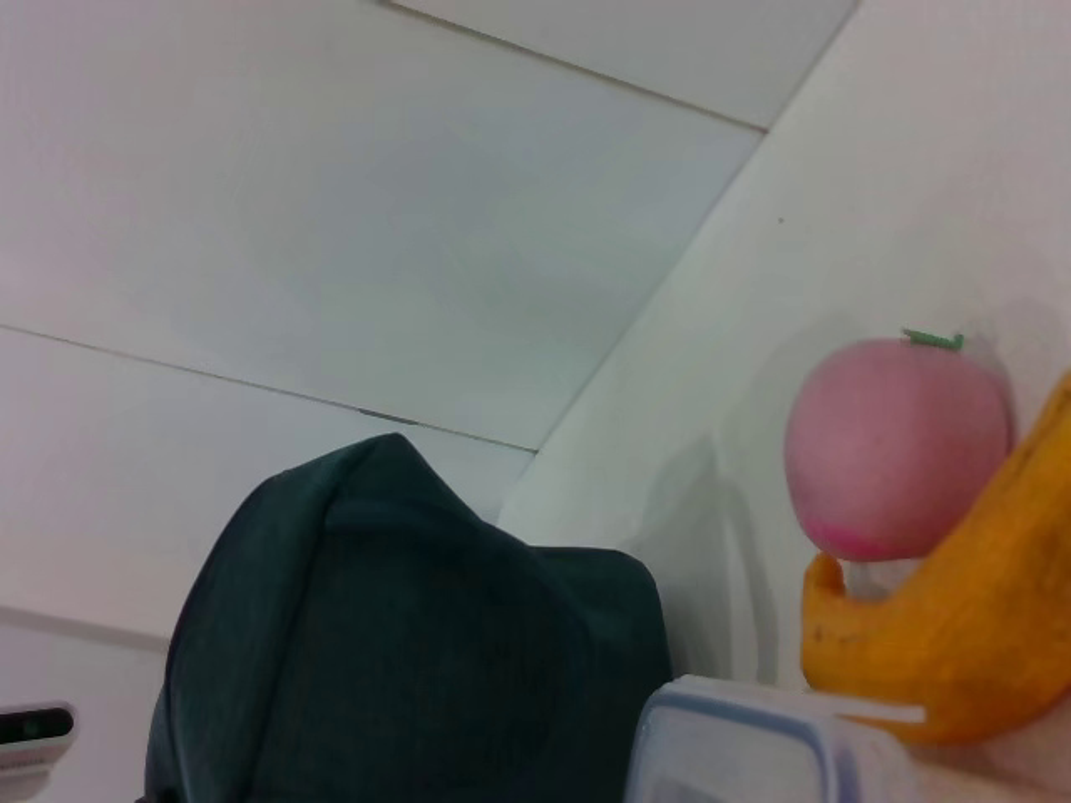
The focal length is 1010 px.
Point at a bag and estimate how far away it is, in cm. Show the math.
Position in the image: (402, 636)
Endpoints: (179, 618), (661, 618)
Size in the image = 661 − 179 = 482 px
Physical size ≈ 17.9 cm
Depth = focal length × physical size ÷ size in the image = 1010 × 17.9 ÷ 482 = 37.5 cm
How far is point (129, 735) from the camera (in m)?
1.273
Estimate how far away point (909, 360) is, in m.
0.269
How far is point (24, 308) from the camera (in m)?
0.649
